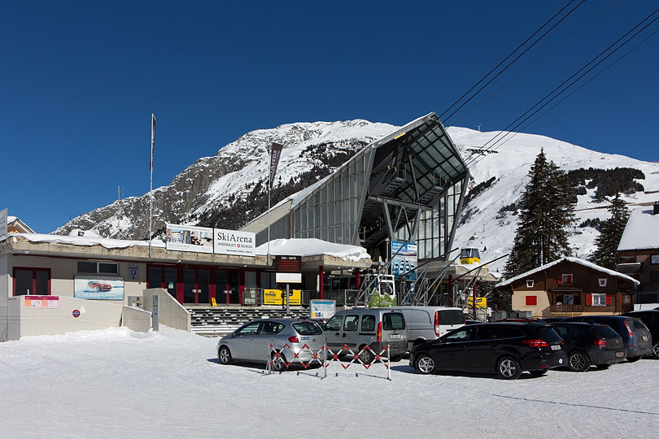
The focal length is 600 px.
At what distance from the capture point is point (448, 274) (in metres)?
52.0

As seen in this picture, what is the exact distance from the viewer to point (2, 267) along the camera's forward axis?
30531mm

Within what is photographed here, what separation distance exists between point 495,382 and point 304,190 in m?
43.6

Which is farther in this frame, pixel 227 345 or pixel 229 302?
pixel 229 302

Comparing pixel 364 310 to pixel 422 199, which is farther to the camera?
pixel 422 199

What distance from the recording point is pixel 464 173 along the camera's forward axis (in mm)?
56062

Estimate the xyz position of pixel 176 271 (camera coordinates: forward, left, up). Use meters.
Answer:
(36.69, 9.42, -3.22)

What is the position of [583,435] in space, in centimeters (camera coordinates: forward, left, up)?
(837, -356, -303)

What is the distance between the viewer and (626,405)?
1080 centimetres

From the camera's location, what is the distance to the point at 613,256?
6100 cm

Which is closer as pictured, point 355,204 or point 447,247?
point 355,204

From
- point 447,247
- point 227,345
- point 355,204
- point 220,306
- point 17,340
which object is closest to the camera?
point 227,345

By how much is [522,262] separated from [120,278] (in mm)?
36122

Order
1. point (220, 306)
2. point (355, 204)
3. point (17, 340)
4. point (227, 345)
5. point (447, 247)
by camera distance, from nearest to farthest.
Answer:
1. point (227, 345)
2. point (17, 340)
3. point (220, 306)
4. point (355, 204)
5. point (447, 247)

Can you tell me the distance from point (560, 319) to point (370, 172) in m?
27.6

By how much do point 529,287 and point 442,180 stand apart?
16.9 m

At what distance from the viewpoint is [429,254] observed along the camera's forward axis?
5747 centimetres

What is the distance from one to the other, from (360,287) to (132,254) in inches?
590

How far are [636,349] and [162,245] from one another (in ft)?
83.6

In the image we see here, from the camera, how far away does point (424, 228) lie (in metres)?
58.2

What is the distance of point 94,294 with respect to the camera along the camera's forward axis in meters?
32.8

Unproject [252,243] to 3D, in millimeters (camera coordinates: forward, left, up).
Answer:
(37781, 4863, -1518)

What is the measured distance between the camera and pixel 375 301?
33.8m
